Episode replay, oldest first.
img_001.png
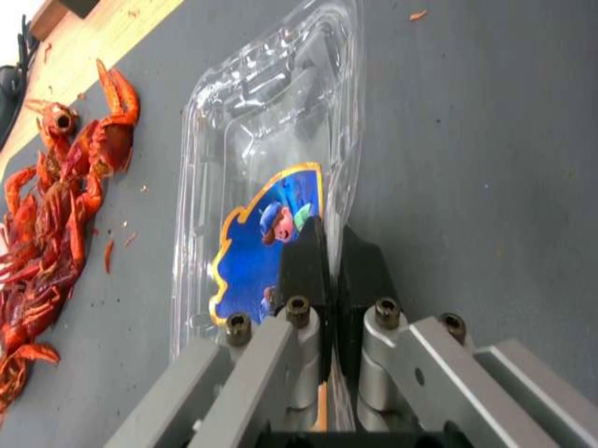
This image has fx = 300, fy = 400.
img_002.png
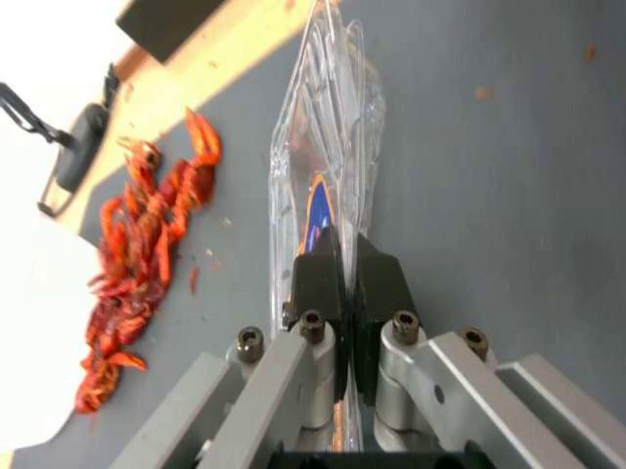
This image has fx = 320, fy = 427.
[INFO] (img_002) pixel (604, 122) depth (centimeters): 14.8
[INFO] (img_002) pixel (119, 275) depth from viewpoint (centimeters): 33.6
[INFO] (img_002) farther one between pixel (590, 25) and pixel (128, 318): pixel (128, 318)
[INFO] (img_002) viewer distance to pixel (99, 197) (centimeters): 51.9
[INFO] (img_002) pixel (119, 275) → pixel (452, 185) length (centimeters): 33.1
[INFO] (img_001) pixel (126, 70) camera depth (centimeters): 30.9
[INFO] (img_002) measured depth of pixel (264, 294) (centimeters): 23.8
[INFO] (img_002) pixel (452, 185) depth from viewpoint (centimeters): 18.0
